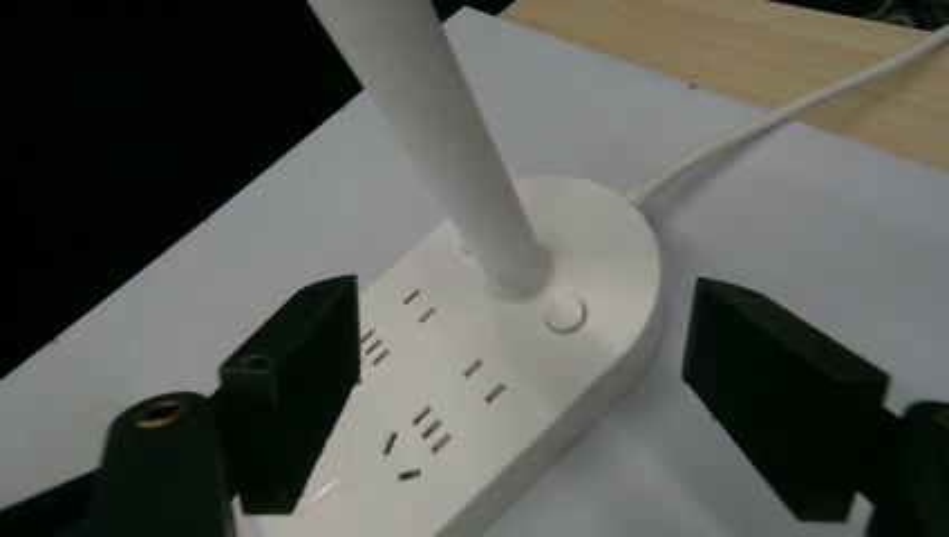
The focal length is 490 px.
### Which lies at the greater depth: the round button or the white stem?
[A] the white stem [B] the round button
B

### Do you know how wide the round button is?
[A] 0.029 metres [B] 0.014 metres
B

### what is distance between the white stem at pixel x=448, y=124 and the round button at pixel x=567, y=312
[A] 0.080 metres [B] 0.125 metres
A

